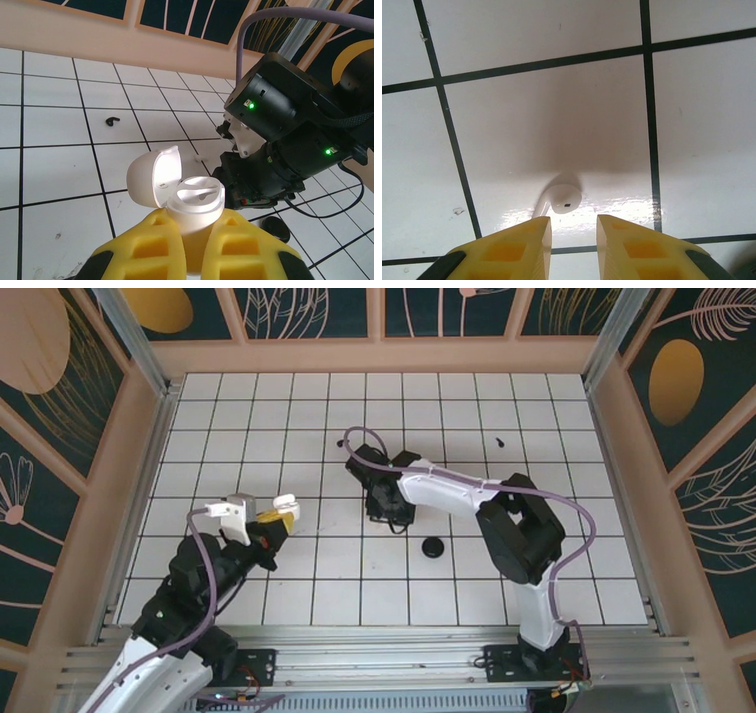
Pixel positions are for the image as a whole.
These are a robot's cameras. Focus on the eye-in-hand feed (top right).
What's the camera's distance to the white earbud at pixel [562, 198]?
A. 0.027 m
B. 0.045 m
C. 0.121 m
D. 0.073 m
C. 0.121 m

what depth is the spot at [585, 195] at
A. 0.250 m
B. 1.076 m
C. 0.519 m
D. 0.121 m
D. 0.121 m

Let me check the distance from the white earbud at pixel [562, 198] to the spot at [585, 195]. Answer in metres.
0.012 m

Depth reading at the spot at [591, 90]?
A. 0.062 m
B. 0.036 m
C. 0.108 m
C. 0.108 m

